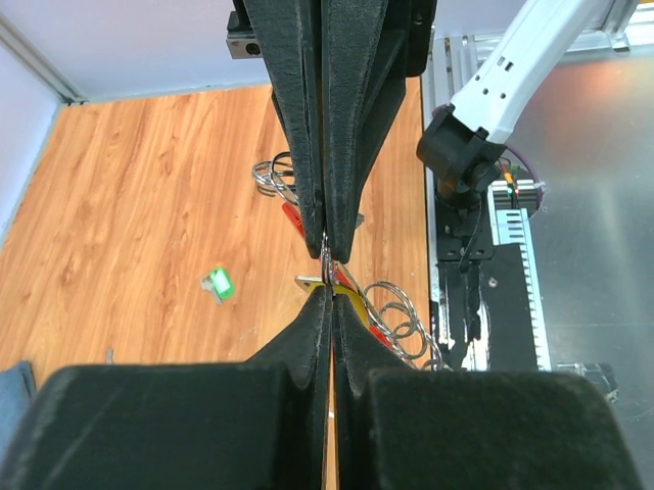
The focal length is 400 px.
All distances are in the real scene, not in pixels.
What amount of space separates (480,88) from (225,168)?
41.4 cm

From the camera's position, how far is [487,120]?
40.4cm

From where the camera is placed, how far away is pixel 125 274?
606 mm

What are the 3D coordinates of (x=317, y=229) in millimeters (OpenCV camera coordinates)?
(-5, -6, 122)

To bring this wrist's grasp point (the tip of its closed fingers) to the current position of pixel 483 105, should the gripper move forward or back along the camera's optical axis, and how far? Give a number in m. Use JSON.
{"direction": "forward", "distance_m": 0.257}

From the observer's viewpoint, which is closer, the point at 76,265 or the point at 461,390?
the point at 461,390

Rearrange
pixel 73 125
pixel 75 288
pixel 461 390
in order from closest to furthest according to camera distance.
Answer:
1. pixel 461 390
2. pixel 75 288
3. pixel 73 125

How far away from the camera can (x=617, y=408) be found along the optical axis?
16.63 inches

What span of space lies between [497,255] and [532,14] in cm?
27.1

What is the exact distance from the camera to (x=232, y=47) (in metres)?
0.157

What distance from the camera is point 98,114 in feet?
2.528

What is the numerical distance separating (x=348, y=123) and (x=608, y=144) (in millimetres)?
595

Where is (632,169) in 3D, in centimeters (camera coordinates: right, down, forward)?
(40.3, -10.6, 53.2)

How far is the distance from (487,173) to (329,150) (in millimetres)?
365

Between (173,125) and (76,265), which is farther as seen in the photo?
(173,125)

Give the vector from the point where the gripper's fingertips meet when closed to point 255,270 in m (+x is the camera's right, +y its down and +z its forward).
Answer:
(-0.109, 0.012, 0.420)

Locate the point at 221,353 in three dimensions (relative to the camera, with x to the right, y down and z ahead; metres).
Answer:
(-0.148, 0.139, 0.527)

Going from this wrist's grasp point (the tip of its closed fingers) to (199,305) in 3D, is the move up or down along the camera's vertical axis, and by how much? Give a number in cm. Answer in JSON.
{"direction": "down", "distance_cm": 6.2}

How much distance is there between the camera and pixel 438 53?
2.222 feet

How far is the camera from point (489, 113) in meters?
0.403

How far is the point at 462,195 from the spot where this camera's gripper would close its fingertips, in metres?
0.391

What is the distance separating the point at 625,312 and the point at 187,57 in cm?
80.3

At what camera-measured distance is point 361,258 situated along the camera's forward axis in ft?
1.797

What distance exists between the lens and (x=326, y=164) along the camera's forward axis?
11.5 cm

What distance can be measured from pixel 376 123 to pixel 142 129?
71.7 cm

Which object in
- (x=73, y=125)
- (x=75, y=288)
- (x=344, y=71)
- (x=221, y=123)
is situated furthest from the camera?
(x=73, y=125)

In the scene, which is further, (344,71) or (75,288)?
(75,288)
